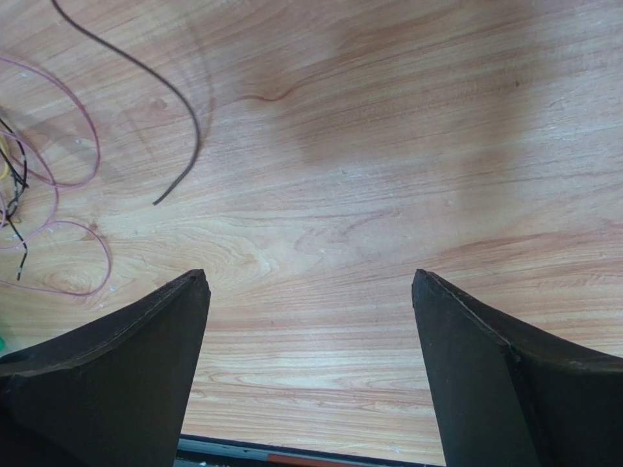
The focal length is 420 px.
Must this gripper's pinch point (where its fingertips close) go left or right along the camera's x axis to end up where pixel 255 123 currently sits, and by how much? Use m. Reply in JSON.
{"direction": "left", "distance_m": 0.024}

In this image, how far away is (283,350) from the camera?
0.851 feet

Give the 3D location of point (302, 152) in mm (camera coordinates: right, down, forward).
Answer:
(-4, -36, 184)

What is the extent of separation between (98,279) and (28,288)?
0.081m

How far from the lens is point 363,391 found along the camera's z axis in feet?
0.836

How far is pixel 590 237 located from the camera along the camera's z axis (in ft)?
0.530

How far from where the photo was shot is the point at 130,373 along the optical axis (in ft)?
0.286

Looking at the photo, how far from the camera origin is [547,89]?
0.141 m

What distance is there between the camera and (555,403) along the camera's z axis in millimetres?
61

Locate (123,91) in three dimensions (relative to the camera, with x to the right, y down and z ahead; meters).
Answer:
(-0.090, -0.068, 0.198)

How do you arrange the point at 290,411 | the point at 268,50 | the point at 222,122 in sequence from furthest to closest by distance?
the point at 290,411
the point at 222,122
the point at 268,50

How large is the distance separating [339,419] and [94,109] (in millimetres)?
236

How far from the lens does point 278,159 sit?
0.621 feet

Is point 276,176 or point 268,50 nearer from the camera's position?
point 268,50

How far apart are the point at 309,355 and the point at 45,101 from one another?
0.664ft

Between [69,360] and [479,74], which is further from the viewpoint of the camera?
[479,74]

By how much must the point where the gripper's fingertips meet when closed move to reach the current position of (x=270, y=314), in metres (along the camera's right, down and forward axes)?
(-0.023, 0.031, 0.096)

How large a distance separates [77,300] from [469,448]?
0.300 meters

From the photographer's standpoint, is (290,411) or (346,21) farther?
(290,411)

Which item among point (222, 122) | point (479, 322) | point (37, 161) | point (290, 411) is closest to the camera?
point (479, 322)

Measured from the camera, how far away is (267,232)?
214 mm

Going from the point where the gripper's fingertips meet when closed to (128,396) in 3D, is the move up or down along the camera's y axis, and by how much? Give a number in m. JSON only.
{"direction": "down", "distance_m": 0.017}

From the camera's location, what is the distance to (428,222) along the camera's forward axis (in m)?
0.181

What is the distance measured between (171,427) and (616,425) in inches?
3.94

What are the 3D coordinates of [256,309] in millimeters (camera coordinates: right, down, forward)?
(-33, 45, 248)

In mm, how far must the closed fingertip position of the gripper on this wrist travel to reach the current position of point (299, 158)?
62

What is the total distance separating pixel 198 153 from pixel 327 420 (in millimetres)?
195
